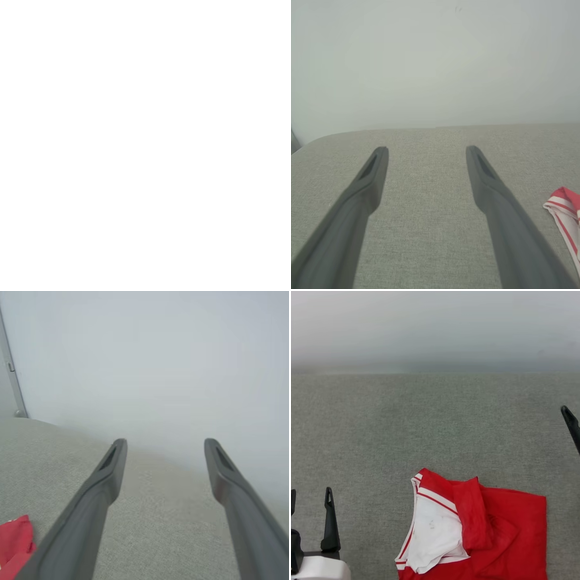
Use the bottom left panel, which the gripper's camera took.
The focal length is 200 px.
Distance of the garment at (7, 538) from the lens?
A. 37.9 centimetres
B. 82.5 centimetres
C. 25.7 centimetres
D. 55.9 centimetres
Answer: C
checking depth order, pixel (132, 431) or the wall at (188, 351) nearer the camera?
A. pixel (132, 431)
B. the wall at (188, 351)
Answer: B
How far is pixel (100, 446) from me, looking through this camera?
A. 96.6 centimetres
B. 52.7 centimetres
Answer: B
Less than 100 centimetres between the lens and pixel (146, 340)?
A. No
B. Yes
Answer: B
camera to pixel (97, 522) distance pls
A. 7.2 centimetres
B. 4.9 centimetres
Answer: A
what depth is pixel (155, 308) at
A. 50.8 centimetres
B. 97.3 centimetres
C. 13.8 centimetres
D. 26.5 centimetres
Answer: A
